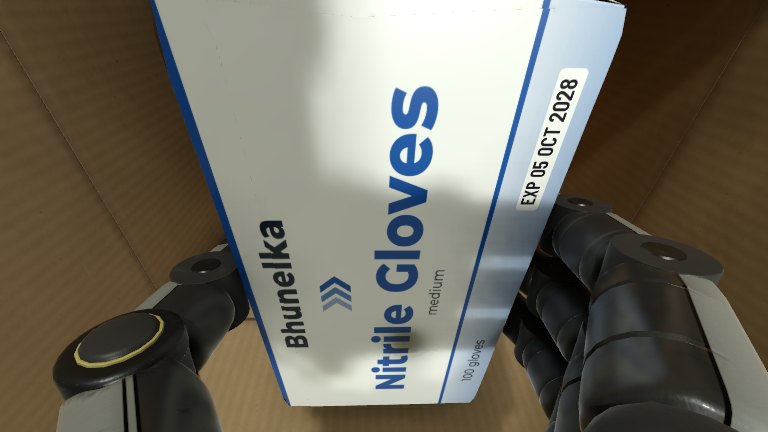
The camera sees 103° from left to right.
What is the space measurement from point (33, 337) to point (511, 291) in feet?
0.820

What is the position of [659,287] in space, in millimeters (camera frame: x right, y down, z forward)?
(58, 15, 65)

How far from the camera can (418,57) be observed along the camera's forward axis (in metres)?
0.080

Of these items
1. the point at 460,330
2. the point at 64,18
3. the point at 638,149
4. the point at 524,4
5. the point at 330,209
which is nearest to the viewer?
the point at 524,4

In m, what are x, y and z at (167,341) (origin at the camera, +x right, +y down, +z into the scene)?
(-0.060, 0.035, 0.085)

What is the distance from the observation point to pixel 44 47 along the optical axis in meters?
0.166

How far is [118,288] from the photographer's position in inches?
8.54

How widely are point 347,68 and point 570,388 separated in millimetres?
105

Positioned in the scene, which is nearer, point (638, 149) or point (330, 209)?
point (330, 209)

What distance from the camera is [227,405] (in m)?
0.221

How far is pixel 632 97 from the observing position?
22.7cm

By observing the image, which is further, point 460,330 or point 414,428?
point 414,428

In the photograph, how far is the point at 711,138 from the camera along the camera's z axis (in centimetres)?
17.6

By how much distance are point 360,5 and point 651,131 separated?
0.235 m

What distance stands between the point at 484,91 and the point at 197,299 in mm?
114

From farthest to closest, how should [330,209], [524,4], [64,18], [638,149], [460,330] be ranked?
[638,149] > [64,18] > [460,330] > [330,209] > [524,4]

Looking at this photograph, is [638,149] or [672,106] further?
[638,149]

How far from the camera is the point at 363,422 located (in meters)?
0.215

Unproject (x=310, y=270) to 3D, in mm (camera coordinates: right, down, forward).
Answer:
(-30, 22, 123)

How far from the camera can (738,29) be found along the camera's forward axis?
16.1 centimetres

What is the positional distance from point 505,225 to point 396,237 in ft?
0.132

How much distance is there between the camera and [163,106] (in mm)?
261

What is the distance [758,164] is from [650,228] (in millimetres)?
67
